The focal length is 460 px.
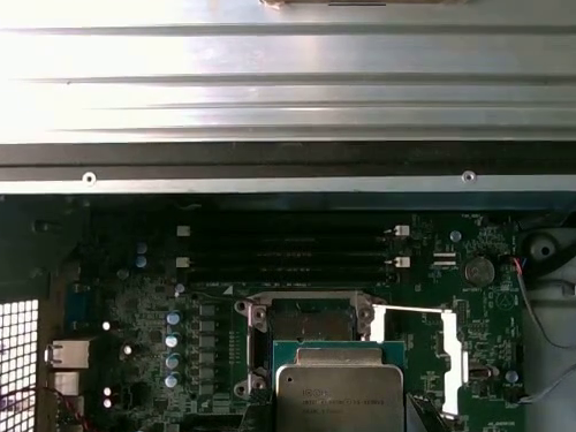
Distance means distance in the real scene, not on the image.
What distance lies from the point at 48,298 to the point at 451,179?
0.251 metres

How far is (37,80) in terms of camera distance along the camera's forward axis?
35.7cm

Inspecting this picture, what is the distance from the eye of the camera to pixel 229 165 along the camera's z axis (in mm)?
167

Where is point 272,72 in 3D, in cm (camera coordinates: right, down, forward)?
(-1.1, -10.8, 34.6)

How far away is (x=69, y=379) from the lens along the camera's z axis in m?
0.283

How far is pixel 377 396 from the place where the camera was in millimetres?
141

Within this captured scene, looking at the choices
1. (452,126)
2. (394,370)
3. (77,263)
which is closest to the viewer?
(394,370)

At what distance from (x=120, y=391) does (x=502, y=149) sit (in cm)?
27.3

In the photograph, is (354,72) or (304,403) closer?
(304,403)

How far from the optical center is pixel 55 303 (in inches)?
11.55

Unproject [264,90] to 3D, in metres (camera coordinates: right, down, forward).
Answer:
(-0.017, -0.094, 0.345)

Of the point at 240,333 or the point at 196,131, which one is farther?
the point at 196,131

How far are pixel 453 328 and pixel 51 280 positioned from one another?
24.5 centimetres

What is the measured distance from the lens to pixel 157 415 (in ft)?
0.999

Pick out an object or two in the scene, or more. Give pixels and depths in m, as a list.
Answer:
- motherboard (116, 290): 0.315 m

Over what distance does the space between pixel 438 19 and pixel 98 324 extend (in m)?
0.331

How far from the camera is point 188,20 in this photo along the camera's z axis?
35.4cm

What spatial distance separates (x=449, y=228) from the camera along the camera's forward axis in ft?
1.007
